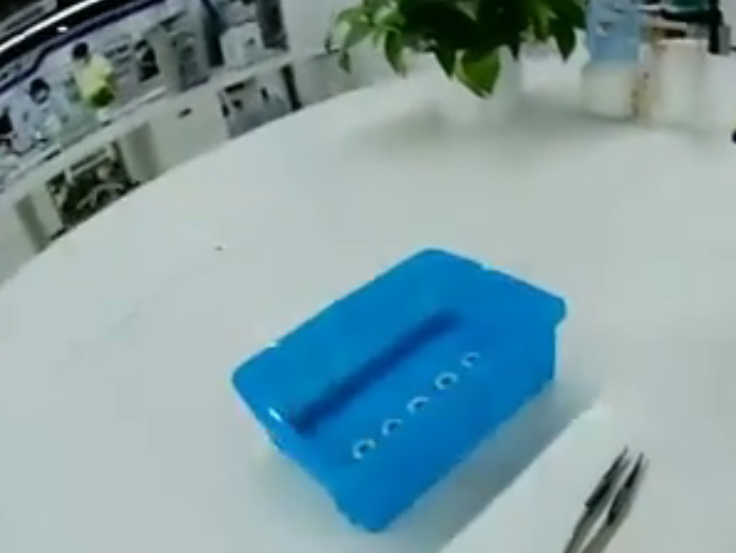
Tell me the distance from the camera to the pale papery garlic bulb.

not in frame

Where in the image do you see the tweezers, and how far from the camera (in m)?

<581, 536>, 0.208 meters

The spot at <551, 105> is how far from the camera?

0.847 meters

